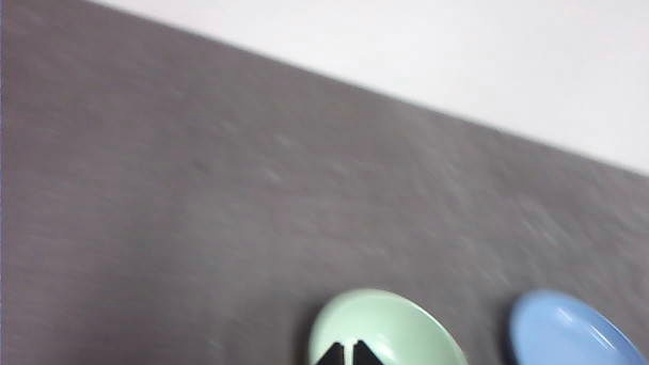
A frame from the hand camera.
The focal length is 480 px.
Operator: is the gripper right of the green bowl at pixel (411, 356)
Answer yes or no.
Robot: No
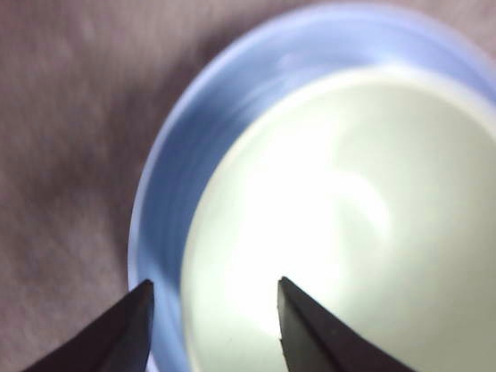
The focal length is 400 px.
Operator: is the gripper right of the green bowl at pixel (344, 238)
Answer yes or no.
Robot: No
